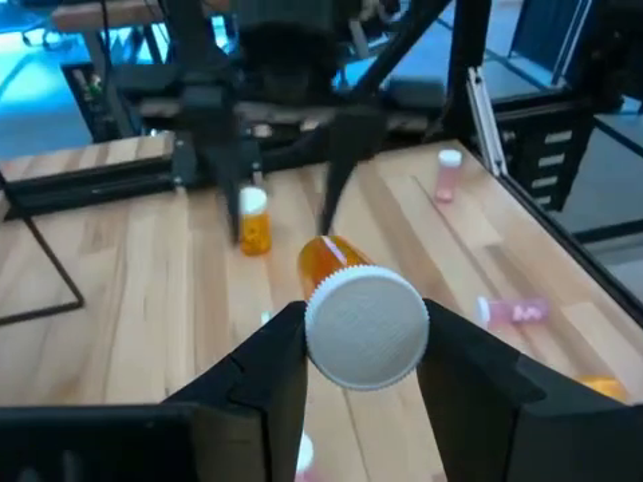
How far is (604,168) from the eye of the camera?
207.4 cm

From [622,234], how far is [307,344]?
79.60 inches

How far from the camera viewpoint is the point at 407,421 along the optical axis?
1.115ft

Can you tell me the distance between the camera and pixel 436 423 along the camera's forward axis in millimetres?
89

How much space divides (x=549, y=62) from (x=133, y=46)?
2624 millimetres

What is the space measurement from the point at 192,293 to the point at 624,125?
2722mm

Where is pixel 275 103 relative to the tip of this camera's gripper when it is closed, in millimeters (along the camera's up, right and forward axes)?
(99, -36, 141)

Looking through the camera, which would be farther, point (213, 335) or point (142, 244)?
point (142, 244)

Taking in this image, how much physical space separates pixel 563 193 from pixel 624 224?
127.6cm

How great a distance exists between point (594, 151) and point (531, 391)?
2569 mm

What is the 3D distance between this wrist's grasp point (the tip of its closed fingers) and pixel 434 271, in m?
0.369

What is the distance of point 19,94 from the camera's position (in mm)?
3016

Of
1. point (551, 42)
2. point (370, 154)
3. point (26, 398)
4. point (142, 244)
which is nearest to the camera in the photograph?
point (370, 154)

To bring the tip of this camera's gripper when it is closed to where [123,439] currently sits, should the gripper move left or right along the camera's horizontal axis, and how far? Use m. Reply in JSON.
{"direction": "left", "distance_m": 0.026}

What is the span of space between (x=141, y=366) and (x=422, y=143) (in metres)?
0.488

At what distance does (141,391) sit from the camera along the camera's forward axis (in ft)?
1.229

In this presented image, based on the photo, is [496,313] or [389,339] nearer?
[389,339]

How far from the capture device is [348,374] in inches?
3.59

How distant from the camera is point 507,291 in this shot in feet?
1.426

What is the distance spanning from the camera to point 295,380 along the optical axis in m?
0.082

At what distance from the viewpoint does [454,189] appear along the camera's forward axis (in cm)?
56.9

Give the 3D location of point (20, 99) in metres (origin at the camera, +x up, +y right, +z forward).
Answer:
(0.973, -2.072, 2.954)

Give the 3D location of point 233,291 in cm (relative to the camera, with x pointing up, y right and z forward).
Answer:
(-5.3, -9.3, 45.8)

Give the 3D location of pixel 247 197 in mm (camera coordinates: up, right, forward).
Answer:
(47, -81, 474)

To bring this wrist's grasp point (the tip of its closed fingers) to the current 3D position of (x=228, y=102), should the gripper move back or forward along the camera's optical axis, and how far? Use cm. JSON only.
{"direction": "forward", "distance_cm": 13.3}

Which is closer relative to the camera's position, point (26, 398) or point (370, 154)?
point (370, 154)

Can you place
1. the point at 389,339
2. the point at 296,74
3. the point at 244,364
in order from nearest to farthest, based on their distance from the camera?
the point at 244,364 → the point at 389,339 → the point at 296,74
